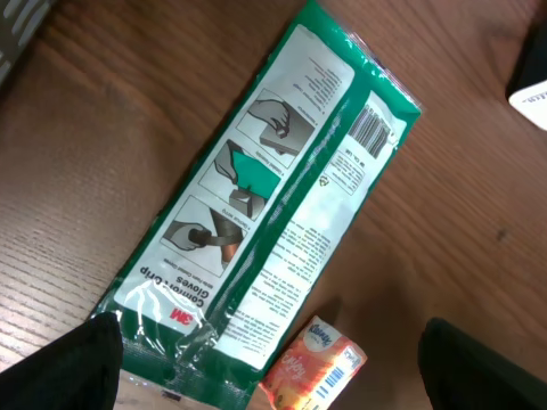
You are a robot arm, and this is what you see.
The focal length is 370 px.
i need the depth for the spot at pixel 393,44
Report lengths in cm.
The camera is 32.6 centimeters from the spot at pixel 393,44.
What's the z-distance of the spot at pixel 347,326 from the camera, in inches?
About 13.0 inches.
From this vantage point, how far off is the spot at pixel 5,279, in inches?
I'd estimate 9.0 inches.
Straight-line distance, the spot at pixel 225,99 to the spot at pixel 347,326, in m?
Close to 0.219 meters.
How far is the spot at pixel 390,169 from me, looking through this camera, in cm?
Estimated at 33.5 centimeters.
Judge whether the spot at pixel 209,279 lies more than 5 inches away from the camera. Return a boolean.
True
